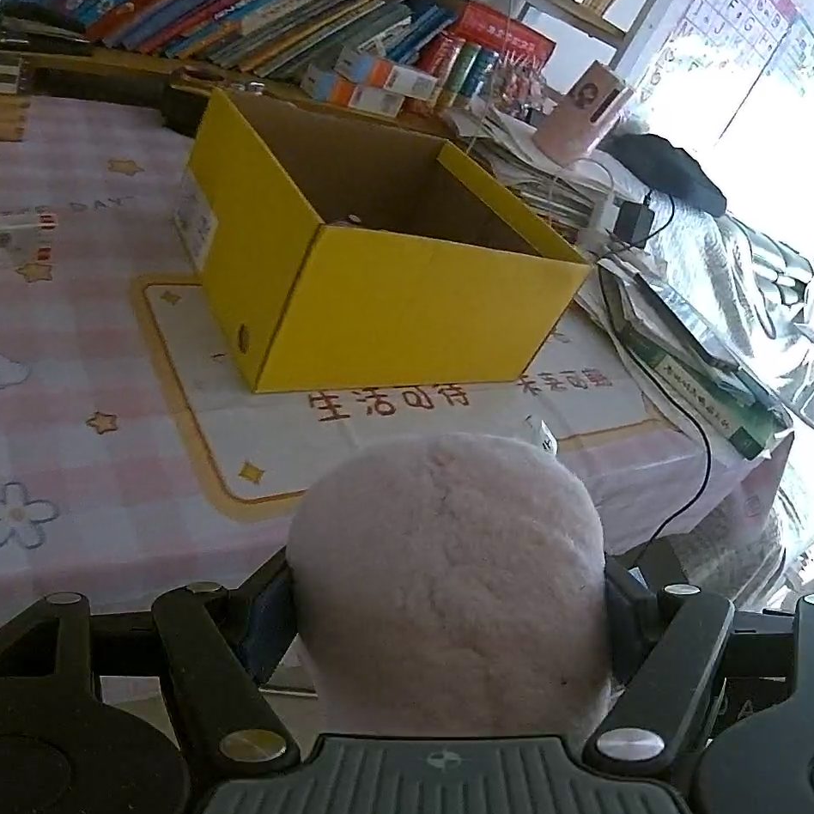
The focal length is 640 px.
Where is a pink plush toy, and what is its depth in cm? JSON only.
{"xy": [452, 583], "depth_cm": 10.8}
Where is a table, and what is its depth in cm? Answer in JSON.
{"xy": [33, 455], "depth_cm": 26.7}
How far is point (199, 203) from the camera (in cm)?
43.2
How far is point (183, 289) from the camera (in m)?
0.419
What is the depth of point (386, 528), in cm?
11.3
